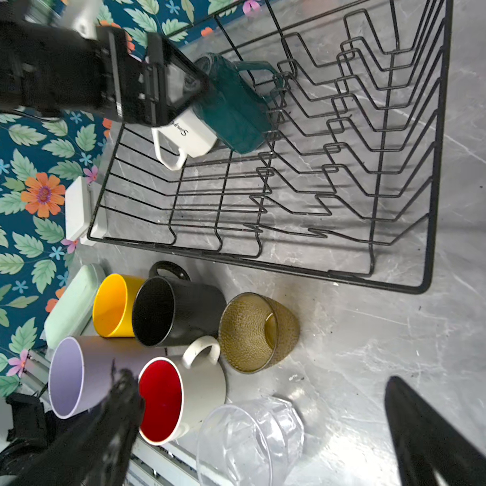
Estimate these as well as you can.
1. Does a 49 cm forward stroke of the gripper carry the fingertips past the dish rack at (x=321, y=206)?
yes
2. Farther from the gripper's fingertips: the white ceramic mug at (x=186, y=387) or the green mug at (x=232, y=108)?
the green mug
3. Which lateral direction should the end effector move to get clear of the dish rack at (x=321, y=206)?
left
